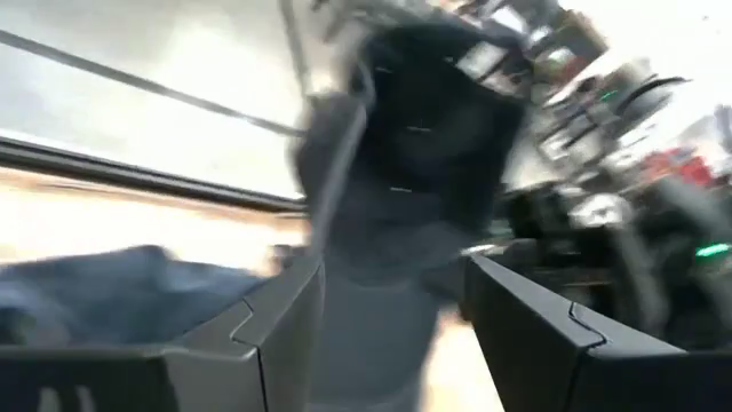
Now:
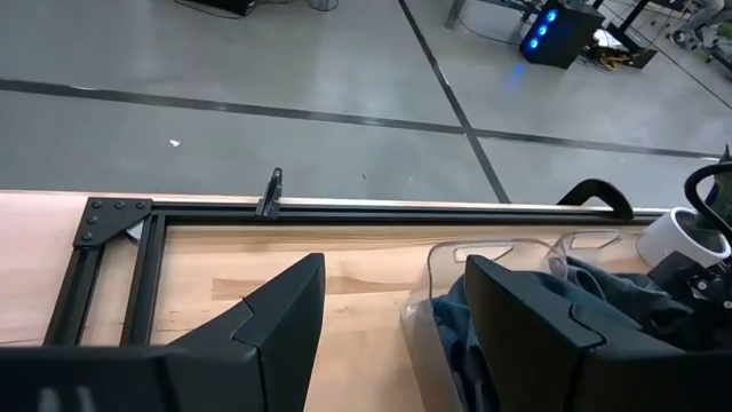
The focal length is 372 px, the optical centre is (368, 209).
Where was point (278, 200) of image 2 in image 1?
out of view
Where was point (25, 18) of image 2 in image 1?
out of view
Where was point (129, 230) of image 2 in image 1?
out of view
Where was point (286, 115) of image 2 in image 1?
[103, 72]
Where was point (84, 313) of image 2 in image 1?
out of view
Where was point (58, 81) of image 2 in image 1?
out of view
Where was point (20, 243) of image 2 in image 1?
out of view
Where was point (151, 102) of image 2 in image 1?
out of view
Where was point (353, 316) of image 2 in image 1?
out of view
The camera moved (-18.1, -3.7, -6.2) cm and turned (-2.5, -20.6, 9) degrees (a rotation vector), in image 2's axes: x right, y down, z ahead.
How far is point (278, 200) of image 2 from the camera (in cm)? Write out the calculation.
Match in image 1: out of view, so can't triangulate
Depth ≈ 46.8 cm
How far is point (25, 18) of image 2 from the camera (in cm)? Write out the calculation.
Match in image 1: out of view, so can't triangulate
Depth ≈ 190.3 cm
